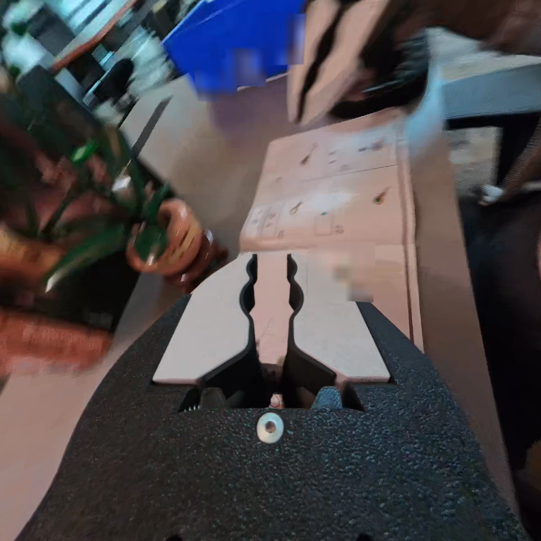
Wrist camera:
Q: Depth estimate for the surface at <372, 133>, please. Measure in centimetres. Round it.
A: 27 centimeters
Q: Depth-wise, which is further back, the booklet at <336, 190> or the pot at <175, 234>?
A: the booklet
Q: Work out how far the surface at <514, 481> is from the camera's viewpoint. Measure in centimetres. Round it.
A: 21 centimeters
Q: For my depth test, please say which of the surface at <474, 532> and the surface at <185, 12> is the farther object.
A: the surface at <185, 12>
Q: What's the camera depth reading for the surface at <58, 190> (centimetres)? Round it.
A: 24 centimeters
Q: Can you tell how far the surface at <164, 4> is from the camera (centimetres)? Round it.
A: 252 centimeters
